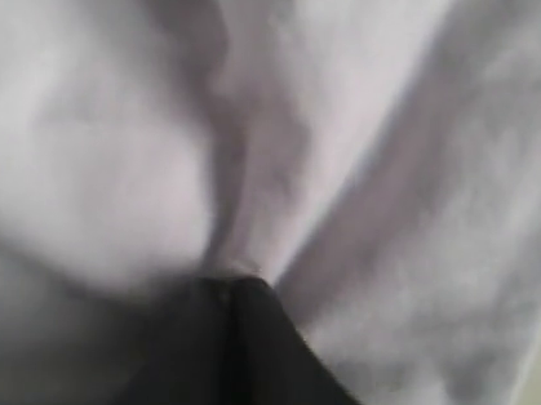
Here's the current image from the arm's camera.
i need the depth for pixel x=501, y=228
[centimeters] Looks like 12.9 cm.
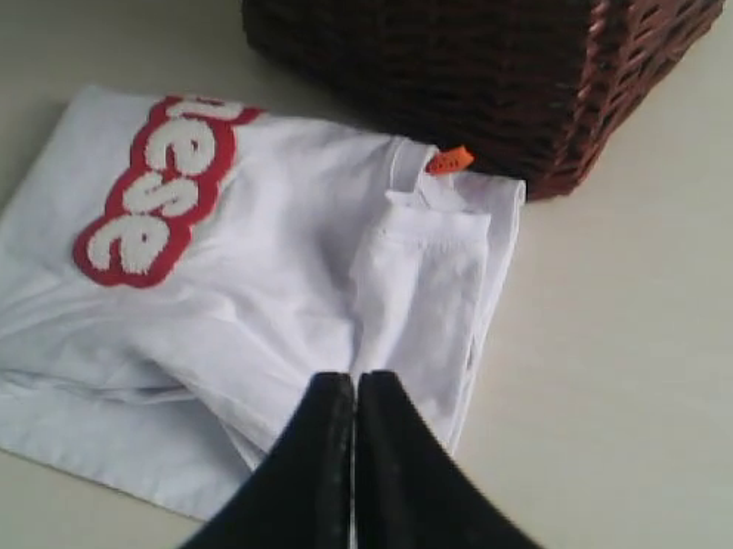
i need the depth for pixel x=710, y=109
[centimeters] Looks like 47.5 cm.
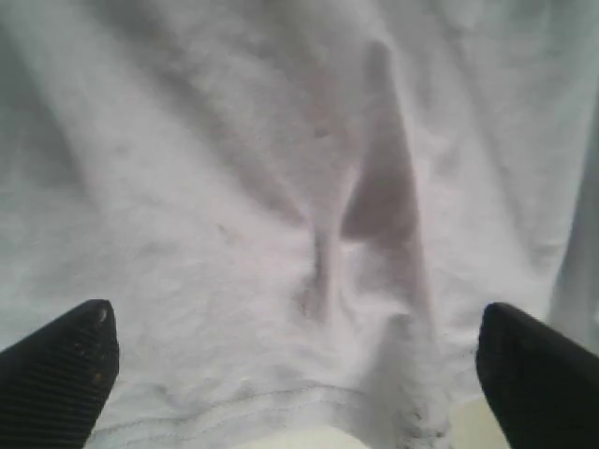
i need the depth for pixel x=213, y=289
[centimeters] Looks like 15.4 cm.
